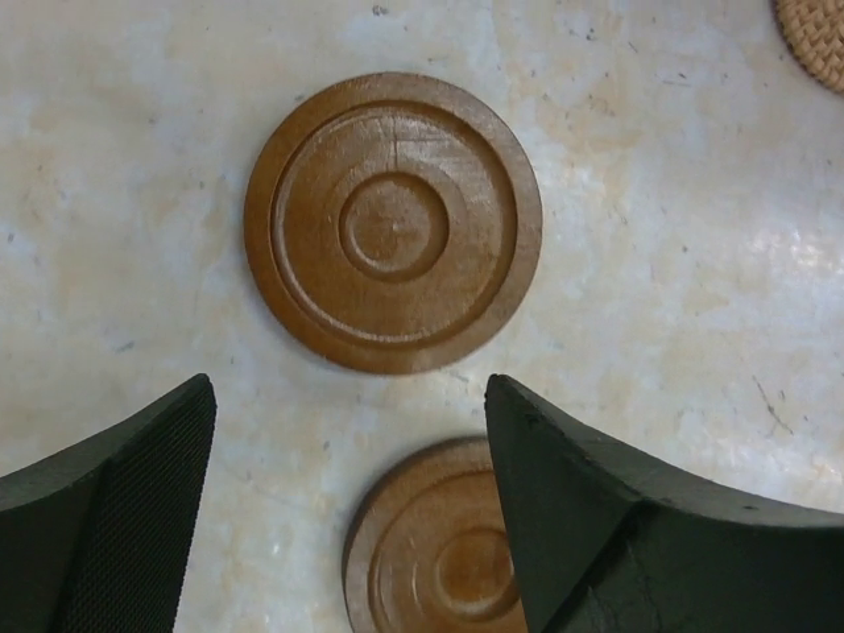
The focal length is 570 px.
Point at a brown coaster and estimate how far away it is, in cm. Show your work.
Location: (392, 214)
Opposite edges: (392, 74), (392, 372)
Size in pixels = 372 − 74 = 298 px
True size ≈ 10.8 cm
Depth = focal length × true size ÷ size in pixels = 570 × 10.8 ÷ 298 = 20.7 cm
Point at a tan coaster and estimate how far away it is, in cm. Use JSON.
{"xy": [839, 32], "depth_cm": 22.5}
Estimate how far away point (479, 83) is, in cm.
21.8
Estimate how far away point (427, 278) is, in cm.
21.3
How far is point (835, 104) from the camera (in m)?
0.233
